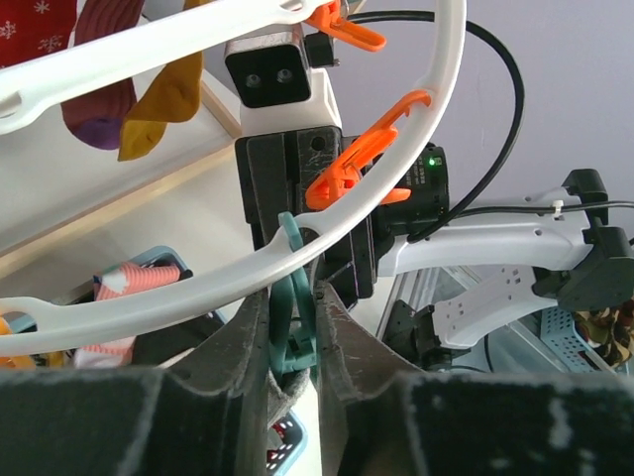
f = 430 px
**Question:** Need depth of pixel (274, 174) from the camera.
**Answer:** From the viewpoint of this photo, pixel (274, 174) is 9.0 in away.

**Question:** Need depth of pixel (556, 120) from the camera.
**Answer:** From the viewpoint of this photo, pixel (556, 120) is 27.3 in away.

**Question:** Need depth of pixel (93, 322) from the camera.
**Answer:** From the viewpoint of this photo, pixel (93, 322) is 4.4 in away.

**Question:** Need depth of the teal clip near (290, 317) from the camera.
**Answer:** From the viewpoint of this photo, the teal clip near (290, 317) is 5.0 in away.

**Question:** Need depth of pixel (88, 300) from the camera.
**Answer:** From the viewpoint of this photo, pixel (88, 300) is 17.9 in away.

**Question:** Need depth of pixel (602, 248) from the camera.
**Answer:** From the viewpoint of this photo, pixel (602, 248) is 15.0 in away.

